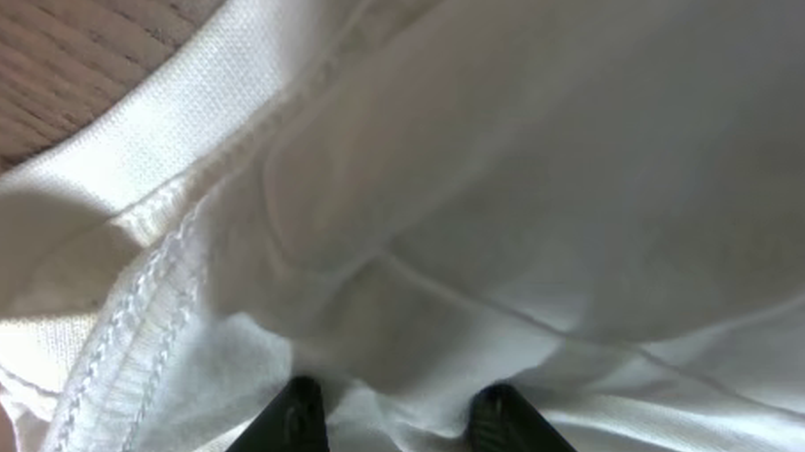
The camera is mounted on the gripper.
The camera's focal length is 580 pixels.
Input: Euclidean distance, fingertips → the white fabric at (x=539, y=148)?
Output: Distance from the claw tips to the white fabric is estimated at 53 mm.
